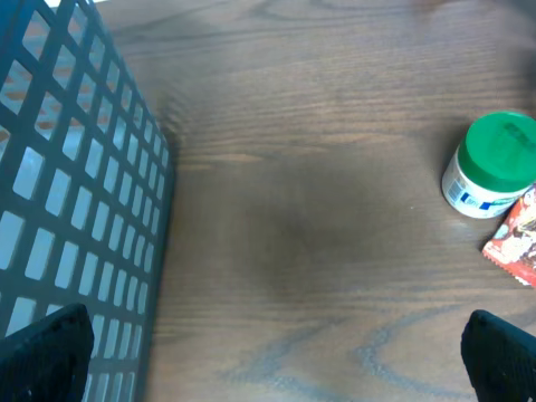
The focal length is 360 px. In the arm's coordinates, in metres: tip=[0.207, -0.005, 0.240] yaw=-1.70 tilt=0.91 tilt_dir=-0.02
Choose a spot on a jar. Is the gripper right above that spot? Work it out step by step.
Jar: at (503, 156)
Where the gripper would land: (320, 362)
Gap right in the image ~ 0.153 m
Gap up in the image ~ 0.148 m
Image right, in the arm's axes = (cos(yaw), sin(yaw)) = (cos(-1.70), sin(-1.70)) = (-0.129, -0.992)
Image up, in the arm's axes = (-sin(yaw), cos(yaw)) = (0.992, -0.129)
Move = gap right * image right + gap up * image up = 0.153 * (-0.129, -0.992) + 0.148 * (0.992, -0.129) = (0.127, -0.171) m
Target = tip + move = (0.207, -0.005) + (0.127, -0.171) = (0.334, -0.176) m
Distance to move = sqrt(0.127**2 + (-0.171)**2) = 0.213 m
Lined up (within 0.02 m)? 0.213 >= 0.02, so no
